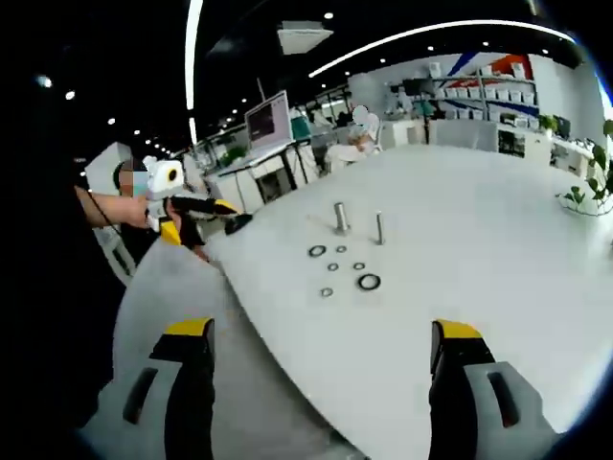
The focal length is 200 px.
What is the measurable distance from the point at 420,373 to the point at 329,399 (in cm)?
9.5

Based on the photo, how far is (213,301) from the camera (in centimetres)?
29.2

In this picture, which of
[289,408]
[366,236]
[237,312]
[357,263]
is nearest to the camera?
[289,408]

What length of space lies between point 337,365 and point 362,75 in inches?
158.05

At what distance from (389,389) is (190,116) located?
4649 millimetres

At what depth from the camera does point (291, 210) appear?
50.3cm

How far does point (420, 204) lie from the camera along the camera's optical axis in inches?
15.97

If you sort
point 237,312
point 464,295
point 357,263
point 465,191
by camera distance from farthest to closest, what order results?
point 465,191 → point 357,263 → point 237,312 → point 464,295

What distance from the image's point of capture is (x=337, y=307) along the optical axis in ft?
0.807

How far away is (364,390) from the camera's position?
151mm

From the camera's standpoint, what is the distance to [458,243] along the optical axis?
281mm

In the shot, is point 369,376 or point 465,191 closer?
point 369,376

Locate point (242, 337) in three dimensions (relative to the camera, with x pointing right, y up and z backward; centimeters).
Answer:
(-9.2, -13.5, -22.9)

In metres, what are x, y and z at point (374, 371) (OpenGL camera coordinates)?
(0.061, -0.139, -0.166)

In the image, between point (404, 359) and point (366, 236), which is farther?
point (366, 236)

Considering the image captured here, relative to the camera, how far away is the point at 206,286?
31.7 cm

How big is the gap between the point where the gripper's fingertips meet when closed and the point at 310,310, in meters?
0.130

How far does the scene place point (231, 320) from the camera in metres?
0.256

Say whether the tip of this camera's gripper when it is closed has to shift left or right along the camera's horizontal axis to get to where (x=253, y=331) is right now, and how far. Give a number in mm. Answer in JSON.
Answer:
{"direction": "left", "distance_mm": 83}

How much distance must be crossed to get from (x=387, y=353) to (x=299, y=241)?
0.851ft

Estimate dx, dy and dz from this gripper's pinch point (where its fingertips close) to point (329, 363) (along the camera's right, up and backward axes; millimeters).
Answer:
(13, -75, -59)

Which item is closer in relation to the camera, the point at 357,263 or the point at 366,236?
the point at 357,263

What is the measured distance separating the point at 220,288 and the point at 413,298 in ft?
0.984

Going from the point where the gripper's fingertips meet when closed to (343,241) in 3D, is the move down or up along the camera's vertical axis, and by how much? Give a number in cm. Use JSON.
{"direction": "up", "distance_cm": 4.8}

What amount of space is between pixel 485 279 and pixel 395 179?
403mm

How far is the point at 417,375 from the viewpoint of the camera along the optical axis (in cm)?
14.7

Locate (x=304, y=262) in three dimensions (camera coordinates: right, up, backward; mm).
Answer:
(-16, -46, -333)
